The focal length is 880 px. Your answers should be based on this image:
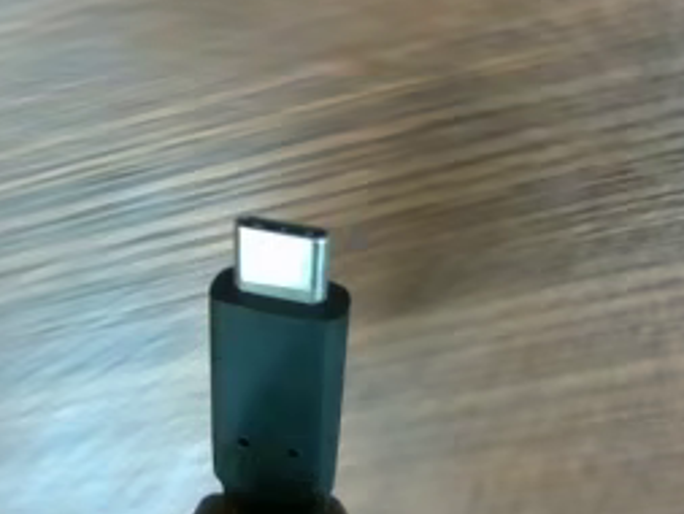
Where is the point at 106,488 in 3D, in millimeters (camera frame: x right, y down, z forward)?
(-35, 34, 128)

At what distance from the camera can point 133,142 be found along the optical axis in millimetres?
103

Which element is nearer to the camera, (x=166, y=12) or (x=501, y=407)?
(x=166, y=12)

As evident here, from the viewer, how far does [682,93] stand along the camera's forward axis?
9.9 cm

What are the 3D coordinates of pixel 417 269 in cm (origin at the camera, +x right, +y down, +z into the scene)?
(0.9, 0.1, 11.0)

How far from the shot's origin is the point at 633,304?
0.363 feet

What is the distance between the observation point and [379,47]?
9.7cm

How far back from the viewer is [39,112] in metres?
0.101

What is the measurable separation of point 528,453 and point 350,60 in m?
0.059

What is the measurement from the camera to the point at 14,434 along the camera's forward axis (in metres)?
0.124

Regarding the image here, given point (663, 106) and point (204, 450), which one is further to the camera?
point (204, 450)

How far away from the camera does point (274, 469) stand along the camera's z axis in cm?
8.7

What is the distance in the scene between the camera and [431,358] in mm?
115

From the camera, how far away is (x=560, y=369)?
11.6cm

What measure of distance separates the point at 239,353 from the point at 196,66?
35mm

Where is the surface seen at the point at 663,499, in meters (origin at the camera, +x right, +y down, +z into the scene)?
(0.044, 0.033, 0.125)

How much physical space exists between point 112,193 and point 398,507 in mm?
60

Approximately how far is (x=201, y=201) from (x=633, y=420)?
6.3 centimetres

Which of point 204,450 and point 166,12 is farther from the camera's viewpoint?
point 204,450

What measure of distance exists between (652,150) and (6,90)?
7.5 centimetres
